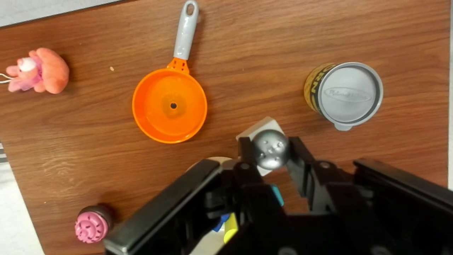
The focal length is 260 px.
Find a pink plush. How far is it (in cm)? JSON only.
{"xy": [40, 73], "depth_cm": 31.5}
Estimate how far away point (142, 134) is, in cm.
35.0
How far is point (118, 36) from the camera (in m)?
0.321
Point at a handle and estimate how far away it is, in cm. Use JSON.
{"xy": [188, 20], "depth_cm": 28.3}
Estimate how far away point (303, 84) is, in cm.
32.1
